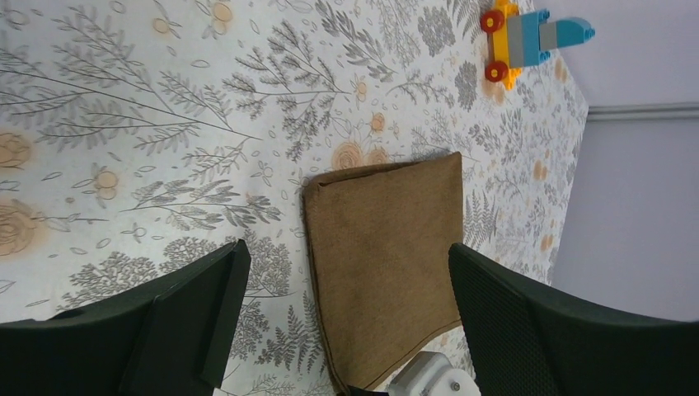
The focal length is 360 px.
Operator: What's the range from the camera to the rectangle near (x=387, y=256)?
Robot: 38.2 cm
Operator: Camera-wise, the point at (x=113, y=135) or the point at (x=622, y=277), which is closer?
Robot: The point at (x=113, y=135)
Operator: Can you tell if the point at (x=294, y=248) is more than 13 cm away from the camera?
Robot: Yes
Operator: Note to self: check how much farther the point at (x=485, y=176) is from the camera than the point at (x=376, y=111).
Robot: 18.0 cm
Operator: what depth is the point at (x=409, y=186) at
Robot: 38.1 cm
Operator: Need depth of the point at (x=392, y=79) from the camera.
Robot: 36.1 cm
Operator: From the rectangle near (x=387, y=256), how far is the point at (x=294, y=248)?
Robot: 11.9 cm
